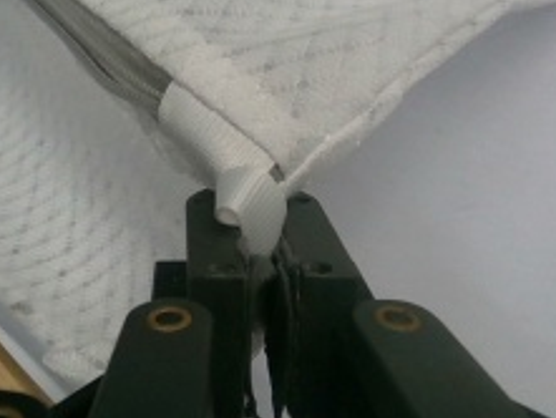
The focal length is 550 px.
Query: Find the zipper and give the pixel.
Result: [71, 6]
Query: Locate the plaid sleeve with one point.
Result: Not visible.
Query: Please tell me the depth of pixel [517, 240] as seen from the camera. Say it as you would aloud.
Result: Sixteen centimetres.
